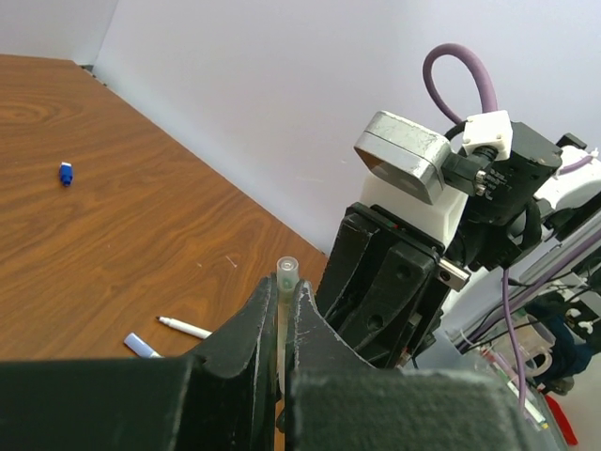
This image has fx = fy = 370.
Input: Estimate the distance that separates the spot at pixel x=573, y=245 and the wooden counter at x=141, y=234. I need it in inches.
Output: 30.2 in
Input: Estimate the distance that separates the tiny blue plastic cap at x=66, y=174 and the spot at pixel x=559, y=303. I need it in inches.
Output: 54.2 in
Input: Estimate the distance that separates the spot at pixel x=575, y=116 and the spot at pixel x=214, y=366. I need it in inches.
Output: 30.4 in
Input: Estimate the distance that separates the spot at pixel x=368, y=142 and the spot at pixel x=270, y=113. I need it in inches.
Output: 24.7 in
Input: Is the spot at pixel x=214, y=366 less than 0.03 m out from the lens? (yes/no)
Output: no
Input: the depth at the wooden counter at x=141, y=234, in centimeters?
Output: 49.4 cm
